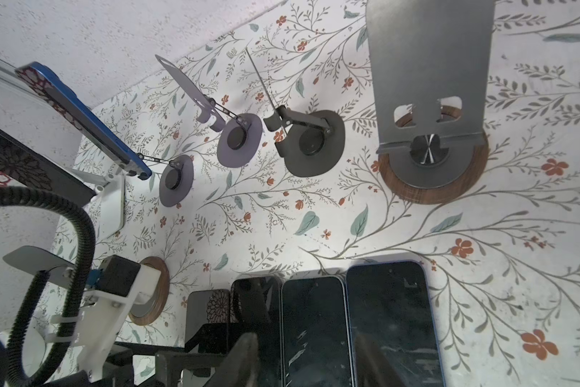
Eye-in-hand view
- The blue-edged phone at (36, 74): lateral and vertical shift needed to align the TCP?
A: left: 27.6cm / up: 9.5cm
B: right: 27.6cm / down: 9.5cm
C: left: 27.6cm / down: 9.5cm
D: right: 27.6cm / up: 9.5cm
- A
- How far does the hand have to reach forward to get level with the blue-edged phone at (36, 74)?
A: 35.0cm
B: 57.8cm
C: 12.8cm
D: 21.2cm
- D
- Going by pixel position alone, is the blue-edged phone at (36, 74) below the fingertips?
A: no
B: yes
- A
